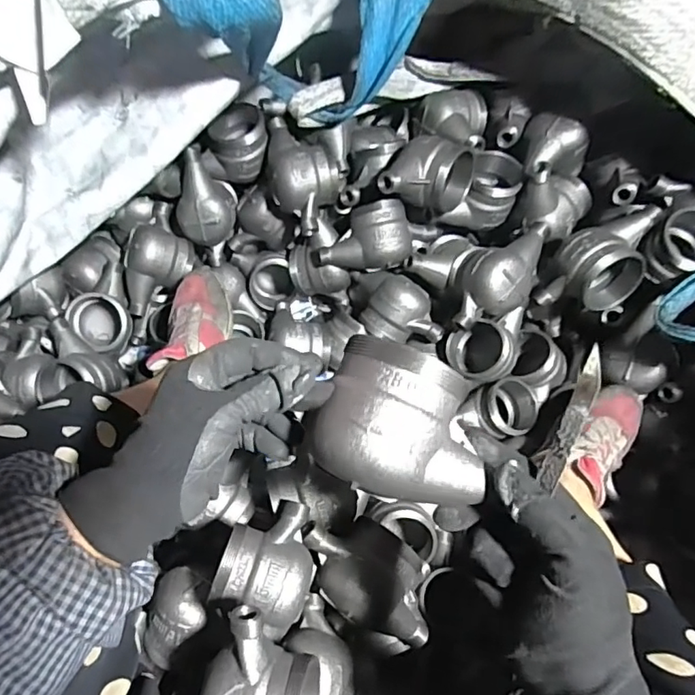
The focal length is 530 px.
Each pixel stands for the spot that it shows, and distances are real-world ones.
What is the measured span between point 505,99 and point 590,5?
0.20 meters

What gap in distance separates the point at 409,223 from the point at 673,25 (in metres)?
0.32

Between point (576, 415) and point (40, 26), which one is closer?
point (576, 415)

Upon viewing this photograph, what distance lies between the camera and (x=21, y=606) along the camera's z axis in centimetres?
22.9

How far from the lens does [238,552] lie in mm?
432

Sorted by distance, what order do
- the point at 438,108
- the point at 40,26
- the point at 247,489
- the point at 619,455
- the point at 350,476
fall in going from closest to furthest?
1. the point at 350,476
2. the point at 40,26
3. the point at 247,489
4. the point at 619,455
5. the point at 438,108

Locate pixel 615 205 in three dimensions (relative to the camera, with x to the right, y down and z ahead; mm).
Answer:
(344, -178, 776)

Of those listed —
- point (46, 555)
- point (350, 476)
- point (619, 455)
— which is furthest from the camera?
point (619, 455)

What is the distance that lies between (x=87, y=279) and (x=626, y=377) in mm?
744

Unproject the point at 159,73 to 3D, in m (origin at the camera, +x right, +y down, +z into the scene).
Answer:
(-0.233, -0.327, 0.671)

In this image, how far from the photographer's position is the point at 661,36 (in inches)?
24.92

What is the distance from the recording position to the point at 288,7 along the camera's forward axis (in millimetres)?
700

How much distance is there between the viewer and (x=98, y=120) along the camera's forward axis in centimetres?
68.1

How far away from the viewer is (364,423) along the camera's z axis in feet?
0.95

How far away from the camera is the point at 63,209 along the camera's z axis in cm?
66.1

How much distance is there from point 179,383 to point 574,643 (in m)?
0.24

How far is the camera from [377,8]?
2.201ft

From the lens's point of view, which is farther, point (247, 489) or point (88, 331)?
point (88, 331)

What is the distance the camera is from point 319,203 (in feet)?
2.44

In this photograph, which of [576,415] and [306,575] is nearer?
[576,415]

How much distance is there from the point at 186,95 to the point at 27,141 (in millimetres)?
206

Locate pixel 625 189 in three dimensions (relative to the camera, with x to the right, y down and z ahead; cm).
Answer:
(35.3, -19.7, 77.1)

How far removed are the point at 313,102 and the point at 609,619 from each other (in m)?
0.67
